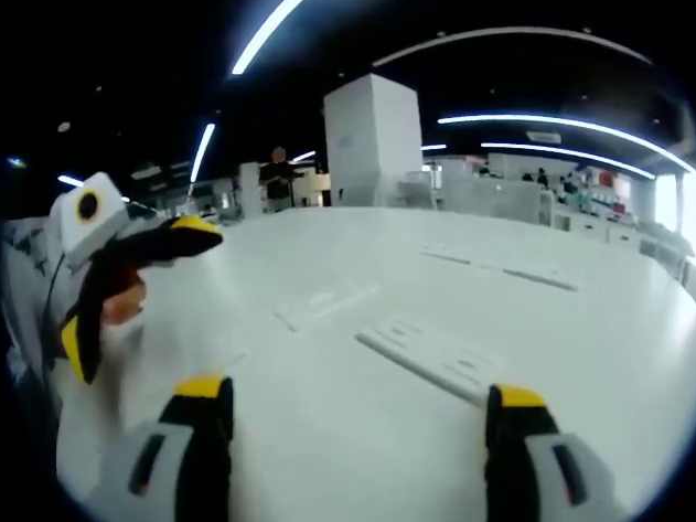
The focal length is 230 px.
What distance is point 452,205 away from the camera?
96.6 cm

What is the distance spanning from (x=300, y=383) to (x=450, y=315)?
146 mm

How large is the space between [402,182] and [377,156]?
339mm

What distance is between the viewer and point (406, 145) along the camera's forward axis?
2156mm

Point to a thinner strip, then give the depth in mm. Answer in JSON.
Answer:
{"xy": [324, 306], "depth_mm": 245}

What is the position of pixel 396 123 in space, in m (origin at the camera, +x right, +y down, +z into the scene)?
(0.477, -1.407, 2.031)

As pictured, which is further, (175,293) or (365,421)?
(175,293)

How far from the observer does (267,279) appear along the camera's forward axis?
342 mm

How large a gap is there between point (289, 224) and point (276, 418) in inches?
32.48

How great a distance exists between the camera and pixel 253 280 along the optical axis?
0.341 m

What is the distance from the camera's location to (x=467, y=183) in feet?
2.970

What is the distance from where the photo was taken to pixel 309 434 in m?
0.101

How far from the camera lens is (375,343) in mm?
174

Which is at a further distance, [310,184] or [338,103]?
[310,184]

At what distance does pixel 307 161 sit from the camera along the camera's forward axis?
406.7 cm

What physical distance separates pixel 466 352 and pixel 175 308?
359 mm

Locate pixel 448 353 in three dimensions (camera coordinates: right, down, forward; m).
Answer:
(0.073, 0.067, 0.148)

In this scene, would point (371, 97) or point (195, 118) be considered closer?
point (371, 97)
